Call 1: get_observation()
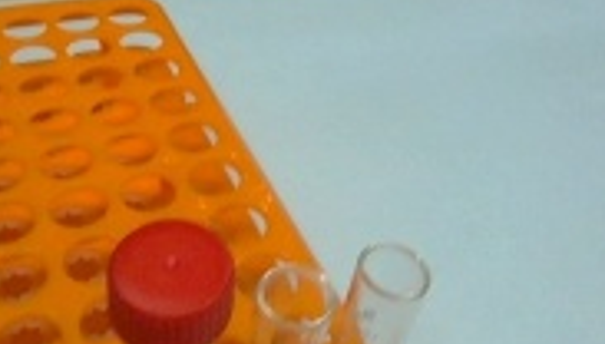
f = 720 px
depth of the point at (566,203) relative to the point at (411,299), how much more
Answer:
18.4 centimetres
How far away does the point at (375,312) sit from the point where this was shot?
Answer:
15.3 centimetres
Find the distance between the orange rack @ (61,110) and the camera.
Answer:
26.3 centimetres
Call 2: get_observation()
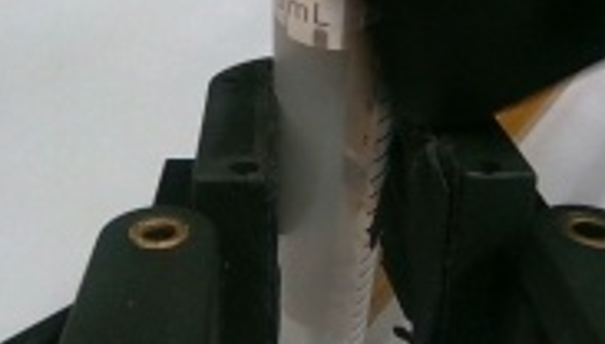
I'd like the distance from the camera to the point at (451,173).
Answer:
7.6 centimetres
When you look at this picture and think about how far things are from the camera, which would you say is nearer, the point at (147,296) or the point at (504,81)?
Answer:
the point at (147,296)
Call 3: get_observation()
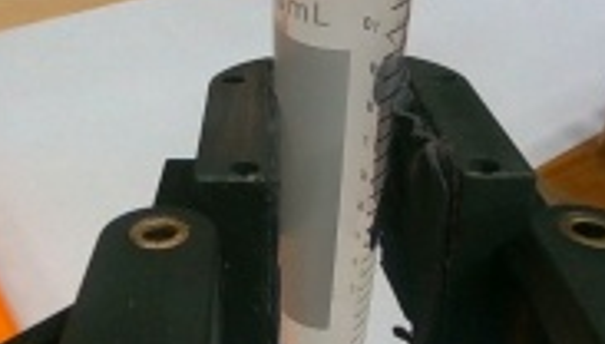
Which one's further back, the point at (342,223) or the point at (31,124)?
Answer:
the point at (31,124)
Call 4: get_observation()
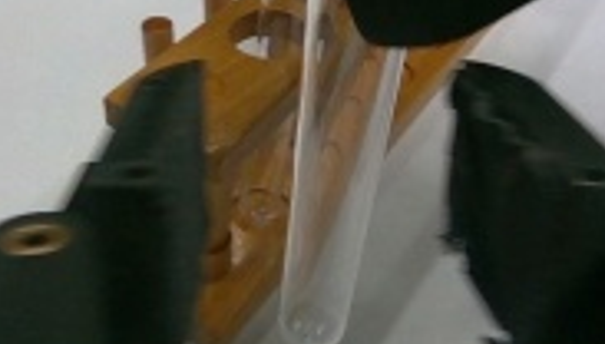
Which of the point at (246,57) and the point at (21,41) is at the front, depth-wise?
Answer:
the point at (246,57)
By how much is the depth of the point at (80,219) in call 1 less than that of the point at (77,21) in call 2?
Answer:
10.6 centimetres
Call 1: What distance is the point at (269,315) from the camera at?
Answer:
14.1 centimetres
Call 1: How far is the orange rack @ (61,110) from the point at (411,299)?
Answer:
16.7 centimetres
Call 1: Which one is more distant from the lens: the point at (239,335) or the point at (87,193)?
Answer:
the point at (87,193)
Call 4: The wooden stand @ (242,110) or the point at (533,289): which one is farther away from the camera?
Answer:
the wooden stand @ (242,110)
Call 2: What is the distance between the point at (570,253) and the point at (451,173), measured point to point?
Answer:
1.3 centimetres
